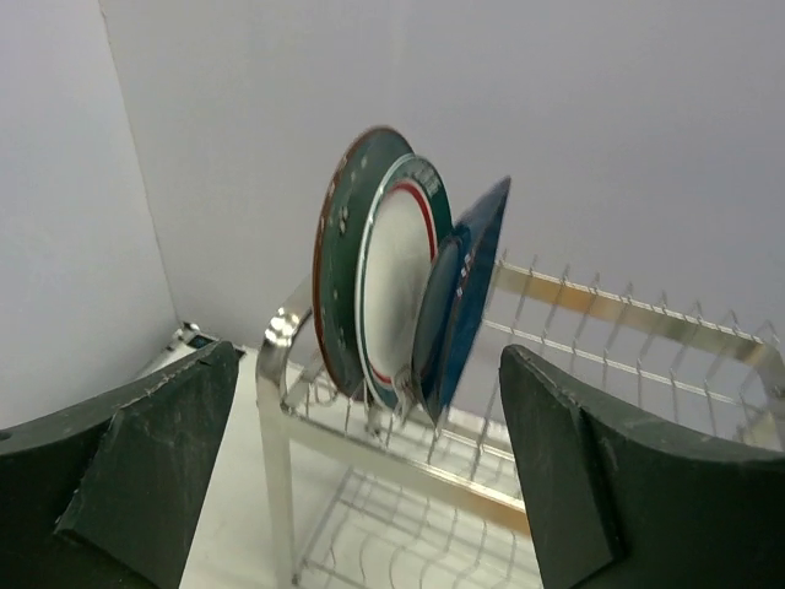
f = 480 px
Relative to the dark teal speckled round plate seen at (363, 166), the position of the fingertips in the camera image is lower.
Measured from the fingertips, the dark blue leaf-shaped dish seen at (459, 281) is 19.3 cm away.
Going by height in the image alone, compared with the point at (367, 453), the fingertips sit higher.
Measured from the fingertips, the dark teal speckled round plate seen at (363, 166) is 19.2 cm away.
